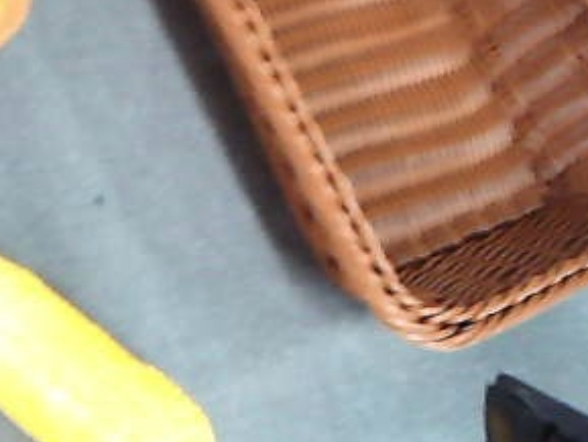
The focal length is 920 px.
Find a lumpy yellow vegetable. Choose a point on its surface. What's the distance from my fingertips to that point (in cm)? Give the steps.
Where the fingertips would meet: at (177, 410), depth ≈ 13.3 cm
Lumpy yellow vegetable: at (106, 414), depth ≈ 28.9 cm
Ahead = object depth - fingertip depth = 28.9 - 13.3 = 15.6 cm
Right of the fingertips ≈ -2.2 cm
Down from the fingertips ≈ 3.3 cm
Distance = √(ahead² + right² + down²) = √(15.6² + (-2.2)² + 3.3²) = 16.1 cm
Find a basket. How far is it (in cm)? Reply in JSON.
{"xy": [468, 135], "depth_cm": 45.2}
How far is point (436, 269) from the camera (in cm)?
38.8
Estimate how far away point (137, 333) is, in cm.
35.0
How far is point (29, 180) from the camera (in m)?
0.357
